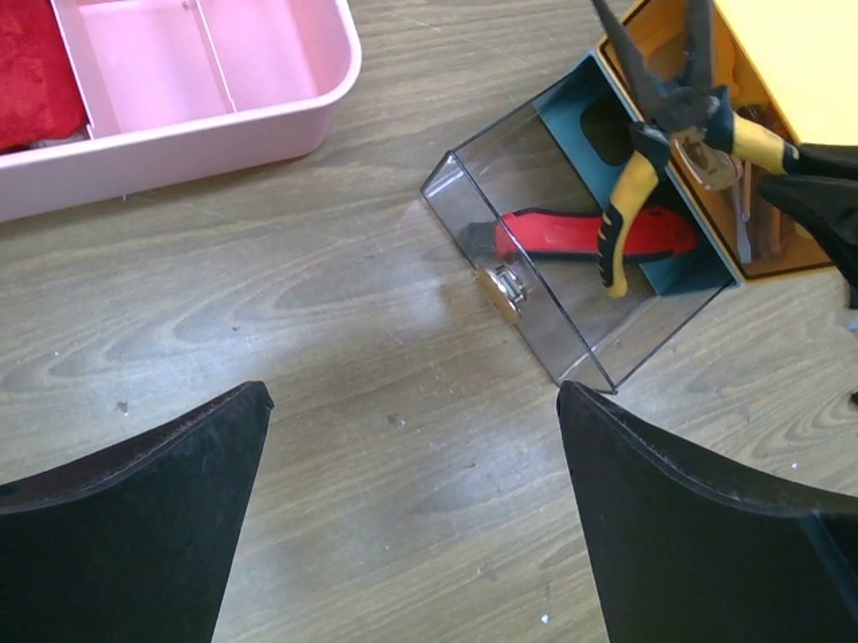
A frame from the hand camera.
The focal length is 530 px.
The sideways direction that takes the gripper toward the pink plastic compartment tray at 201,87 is left.
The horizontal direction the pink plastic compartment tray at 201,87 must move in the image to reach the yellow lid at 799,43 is right.
